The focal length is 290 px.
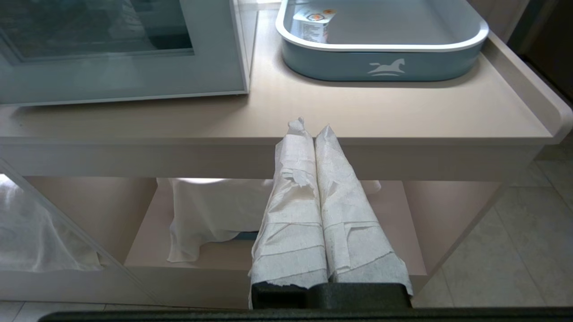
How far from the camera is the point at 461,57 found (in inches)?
17.37

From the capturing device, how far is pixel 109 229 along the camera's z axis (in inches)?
29.12

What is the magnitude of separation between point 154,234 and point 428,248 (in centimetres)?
75.9

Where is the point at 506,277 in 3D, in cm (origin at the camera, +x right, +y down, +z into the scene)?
(85.8, 45.5, 112.6)

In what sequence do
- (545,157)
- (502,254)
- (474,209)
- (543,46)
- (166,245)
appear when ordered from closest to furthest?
(474,209), (166,245), (502,254), (545,157), (543,46)

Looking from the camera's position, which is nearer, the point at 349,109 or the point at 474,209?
the point at 349,109

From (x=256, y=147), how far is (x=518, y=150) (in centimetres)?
36.5

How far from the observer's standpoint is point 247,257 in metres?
0.789

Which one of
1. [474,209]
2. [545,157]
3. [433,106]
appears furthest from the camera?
[545,157]

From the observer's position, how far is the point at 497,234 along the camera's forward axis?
1233mm

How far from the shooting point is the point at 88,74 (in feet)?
1.333

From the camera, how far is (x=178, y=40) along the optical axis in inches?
14.84

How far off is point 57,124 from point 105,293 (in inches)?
31.58

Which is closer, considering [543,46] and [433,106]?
[433,106]

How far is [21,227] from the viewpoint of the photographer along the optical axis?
30.94 inches

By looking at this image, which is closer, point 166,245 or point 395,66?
point 395,66

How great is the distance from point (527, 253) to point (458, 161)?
1.125 m

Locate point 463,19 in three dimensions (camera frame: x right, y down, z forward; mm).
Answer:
(315, -253, 514)

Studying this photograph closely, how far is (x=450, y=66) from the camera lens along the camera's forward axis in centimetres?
44.8

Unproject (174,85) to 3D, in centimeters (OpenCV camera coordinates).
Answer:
(-16.3, -11.0, 42.2)

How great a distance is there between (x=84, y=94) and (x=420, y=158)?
1.638ft

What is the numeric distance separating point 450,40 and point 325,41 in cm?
23.5

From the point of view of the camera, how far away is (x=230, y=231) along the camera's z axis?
779mm
